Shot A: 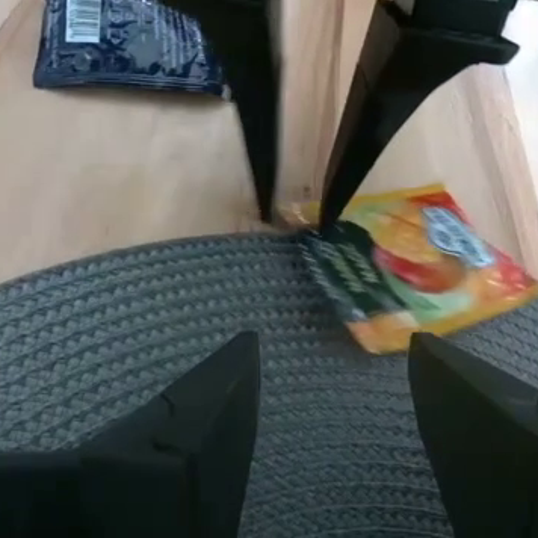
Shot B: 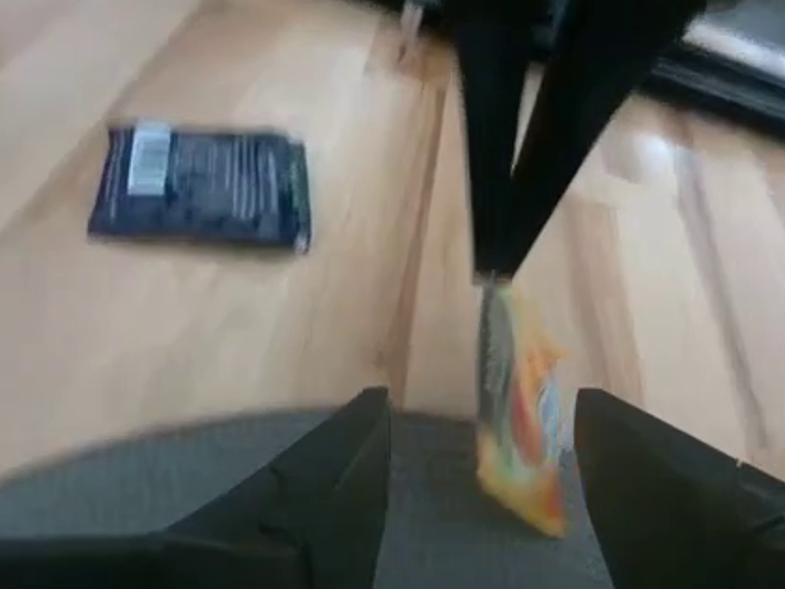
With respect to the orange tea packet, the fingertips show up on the left side of the frame.
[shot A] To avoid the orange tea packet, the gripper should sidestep left.
